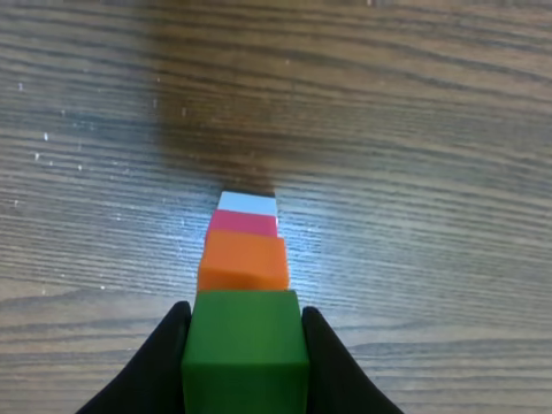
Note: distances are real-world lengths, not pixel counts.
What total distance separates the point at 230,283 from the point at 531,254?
16.4cm

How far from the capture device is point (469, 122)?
17.1 cm

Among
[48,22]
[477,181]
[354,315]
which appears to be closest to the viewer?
[48,22]

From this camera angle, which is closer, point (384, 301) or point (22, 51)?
point (22, 51)

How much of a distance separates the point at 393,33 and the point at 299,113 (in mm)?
49

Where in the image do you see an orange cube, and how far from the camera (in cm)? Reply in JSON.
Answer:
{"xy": [242, 263], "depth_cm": 11.2}

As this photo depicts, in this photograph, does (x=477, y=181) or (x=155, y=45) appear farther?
(x=477, y=181)

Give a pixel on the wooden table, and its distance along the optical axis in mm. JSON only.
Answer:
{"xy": [16, 137], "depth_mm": 163}

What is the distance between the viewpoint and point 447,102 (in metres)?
0.168

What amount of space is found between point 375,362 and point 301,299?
5.9 centimetres

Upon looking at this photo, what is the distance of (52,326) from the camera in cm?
19.7

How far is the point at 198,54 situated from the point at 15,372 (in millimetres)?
207

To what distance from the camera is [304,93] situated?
0.164m

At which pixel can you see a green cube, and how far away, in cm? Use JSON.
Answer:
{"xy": [246, 352], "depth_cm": 7.5}

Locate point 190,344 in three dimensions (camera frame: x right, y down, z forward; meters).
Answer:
(-0.017, 0.028, 0.075)

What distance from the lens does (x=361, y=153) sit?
173 millimetres

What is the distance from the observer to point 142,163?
17.0cm

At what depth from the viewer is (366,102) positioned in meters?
0.166

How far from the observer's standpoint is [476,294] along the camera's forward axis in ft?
0.659

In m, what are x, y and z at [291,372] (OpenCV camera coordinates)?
(0.003, 0.032, 0.073)

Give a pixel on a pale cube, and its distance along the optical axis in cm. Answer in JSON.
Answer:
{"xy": [247, 206], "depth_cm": 16.1}
